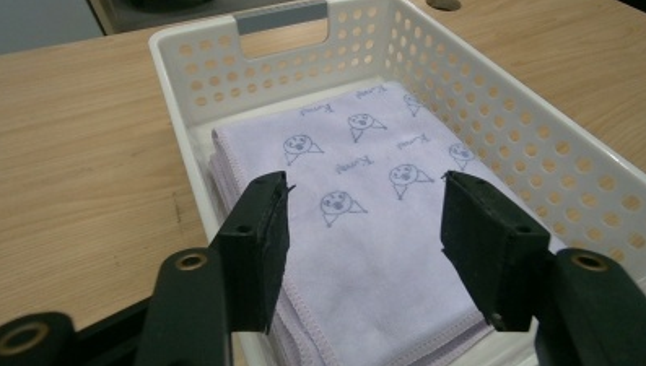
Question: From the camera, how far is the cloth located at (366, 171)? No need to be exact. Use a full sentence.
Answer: Measured from the camera, the cloth located at (366, 171) is 246 millimetres away.

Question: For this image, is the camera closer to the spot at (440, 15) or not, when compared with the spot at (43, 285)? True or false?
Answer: false

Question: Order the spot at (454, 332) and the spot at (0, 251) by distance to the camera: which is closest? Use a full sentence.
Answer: Between the spot at (454, 332) and the spot at (0, 251), the one more in the foreground is the spot at (454, 332).

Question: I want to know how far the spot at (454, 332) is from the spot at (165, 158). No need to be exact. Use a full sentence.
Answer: Measured in 3D, the distance from the spot at (454, 332) to the spot at (165, 158) is 247 millimetres.

